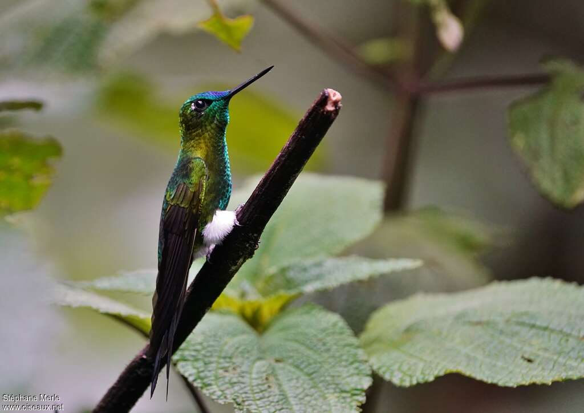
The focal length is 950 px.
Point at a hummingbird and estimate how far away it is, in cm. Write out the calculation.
Pixel: (193, 211)
Opposite edges: (150, 395), (218, 92)
Span in the image = √((218 - 150)² + (395 - 92)²) = 311 px
Physical span ≈ 10.4 cm
Depth = focal length × physical span / span in the image = 950 × 10.4 / 311 = 31.8 cm
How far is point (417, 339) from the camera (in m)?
0.337
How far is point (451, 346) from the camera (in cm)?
32.8
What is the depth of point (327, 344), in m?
0.326
